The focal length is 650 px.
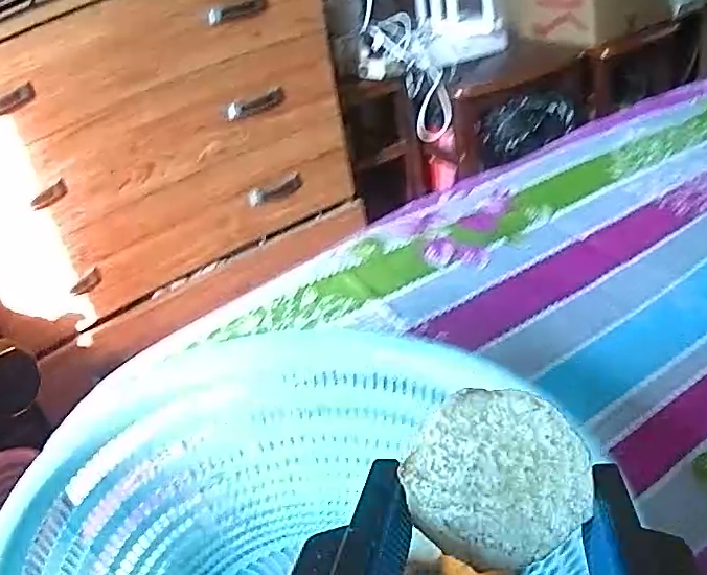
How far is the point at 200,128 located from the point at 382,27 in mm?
459

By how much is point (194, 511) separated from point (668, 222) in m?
0.550

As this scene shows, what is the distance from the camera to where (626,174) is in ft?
2.374

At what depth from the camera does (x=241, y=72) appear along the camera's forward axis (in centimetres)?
111.7

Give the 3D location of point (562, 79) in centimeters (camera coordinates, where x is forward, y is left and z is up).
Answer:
(142.2, -47.9, 50.3)

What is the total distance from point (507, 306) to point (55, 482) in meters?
0.404

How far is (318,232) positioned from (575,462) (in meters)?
1.251

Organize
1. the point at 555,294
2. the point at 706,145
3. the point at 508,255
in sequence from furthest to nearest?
the point at 706,145
the point at 508,255
the point at 555,294

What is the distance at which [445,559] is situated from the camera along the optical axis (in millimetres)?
357

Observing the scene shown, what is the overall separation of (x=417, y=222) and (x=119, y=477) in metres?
0.433

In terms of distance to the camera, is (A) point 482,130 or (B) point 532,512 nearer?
(B) point 532,512

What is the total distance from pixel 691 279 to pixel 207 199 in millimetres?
890

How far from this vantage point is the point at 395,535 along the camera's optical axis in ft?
0.331

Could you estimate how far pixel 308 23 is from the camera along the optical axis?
1135mm

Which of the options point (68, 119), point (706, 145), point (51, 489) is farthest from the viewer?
point (68, 119)

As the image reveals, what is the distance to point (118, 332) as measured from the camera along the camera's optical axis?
1.201 m

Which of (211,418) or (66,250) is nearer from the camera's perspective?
(211,418)

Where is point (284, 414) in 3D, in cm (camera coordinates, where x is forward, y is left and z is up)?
(42.3, 4.7, -8.3)

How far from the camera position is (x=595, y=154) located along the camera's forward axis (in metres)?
0.769

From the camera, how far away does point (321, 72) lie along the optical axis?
119.5cm

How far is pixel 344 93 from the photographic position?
131.6cm

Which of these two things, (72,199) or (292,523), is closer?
(292,523)

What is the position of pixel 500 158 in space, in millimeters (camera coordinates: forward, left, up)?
(1403, -324, 293)
